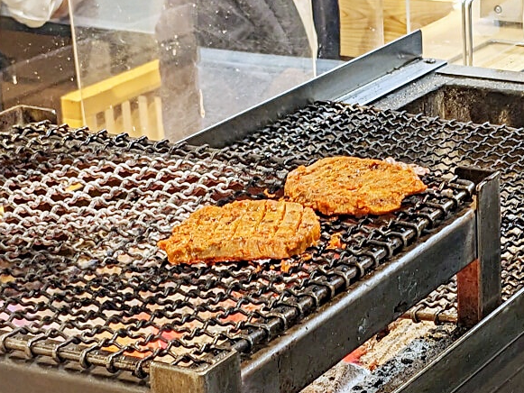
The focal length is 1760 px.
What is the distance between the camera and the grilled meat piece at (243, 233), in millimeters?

1156 mm

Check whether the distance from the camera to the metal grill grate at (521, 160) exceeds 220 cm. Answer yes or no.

No

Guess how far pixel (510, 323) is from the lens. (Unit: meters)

1.242 m

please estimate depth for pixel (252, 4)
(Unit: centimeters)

206.1 cm

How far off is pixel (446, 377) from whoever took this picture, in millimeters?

1186 mm

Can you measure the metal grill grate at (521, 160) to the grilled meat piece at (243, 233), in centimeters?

45.2 cm

